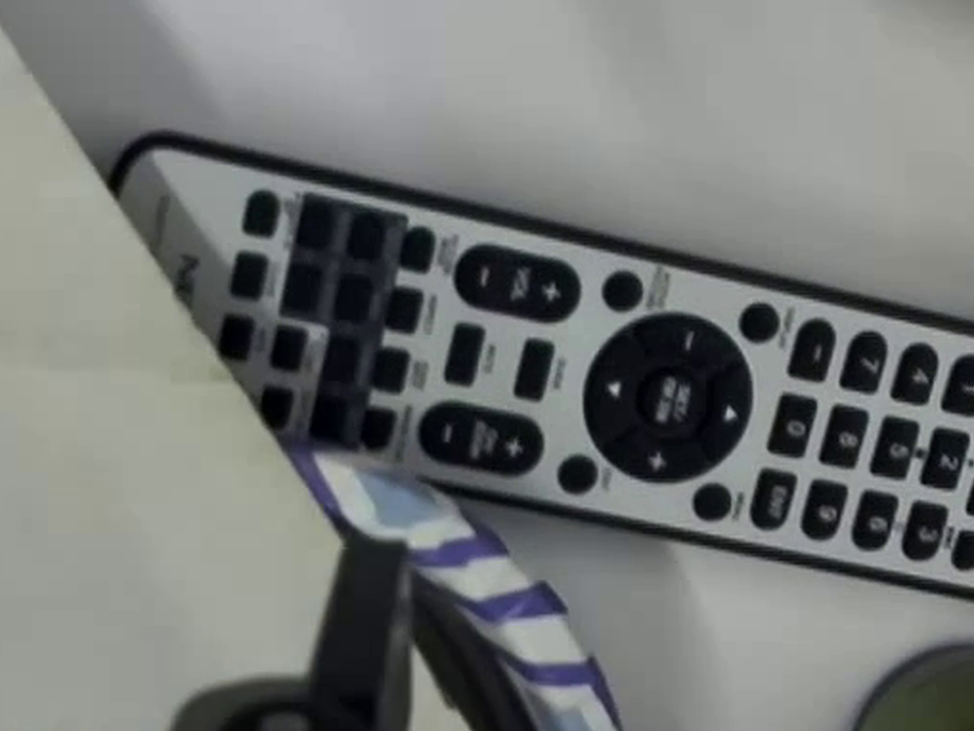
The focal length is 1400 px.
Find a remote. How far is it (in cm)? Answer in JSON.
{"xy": [605, 381], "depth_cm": 24.5}
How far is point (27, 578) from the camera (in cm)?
21.9
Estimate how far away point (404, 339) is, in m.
0.239
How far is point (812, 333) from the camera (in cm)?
24.9
